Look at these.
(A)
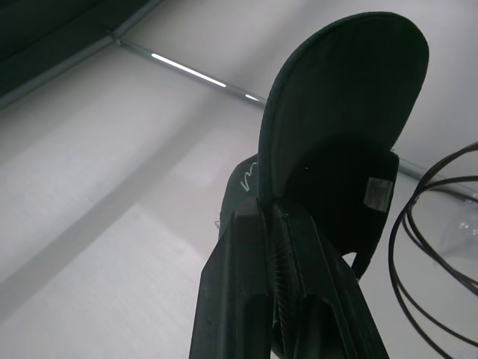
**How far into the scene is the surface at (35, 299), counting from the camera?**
About 0.658 meters.

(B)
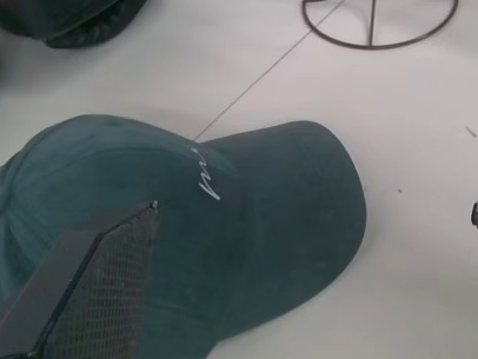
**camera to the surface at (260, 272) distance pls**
The surface at (260, 272) sits about 0.284 meters away.

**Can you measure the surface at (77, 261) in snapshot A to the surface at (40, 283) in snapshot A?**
approx 0.090 meters

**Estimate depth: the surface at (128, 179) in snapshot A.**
Somewhere near 0.810 meters.

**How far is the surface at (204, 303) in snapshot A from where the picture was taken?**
It's 0.063 meters away.

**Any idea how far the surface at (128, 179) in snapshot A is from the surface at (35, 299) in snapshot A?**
Roughly 0.348 meters.

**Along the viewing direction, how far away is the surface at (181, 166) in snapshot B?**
The depth is 0.271 meters.

